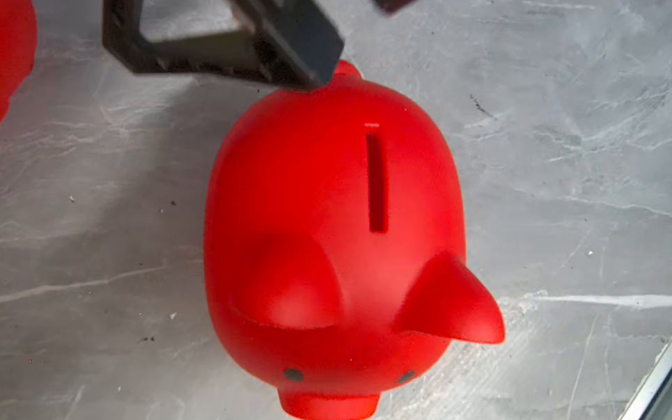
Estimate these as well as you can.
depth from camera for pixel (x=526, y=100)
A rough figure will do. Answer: Close to 0.29 m.
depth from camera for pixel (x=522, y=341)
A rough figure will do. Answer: Close to 0.26 m.
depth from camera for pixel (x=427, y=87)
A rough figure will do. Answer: Close to 0.27 m.
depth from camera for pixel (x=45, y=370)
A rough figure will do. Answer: Close to 0.20 m.
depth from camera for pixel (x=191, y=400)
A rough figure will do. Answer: Close to 0.21 m.
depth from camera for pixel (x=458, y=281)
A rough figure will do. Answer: Close to 0.15 m.
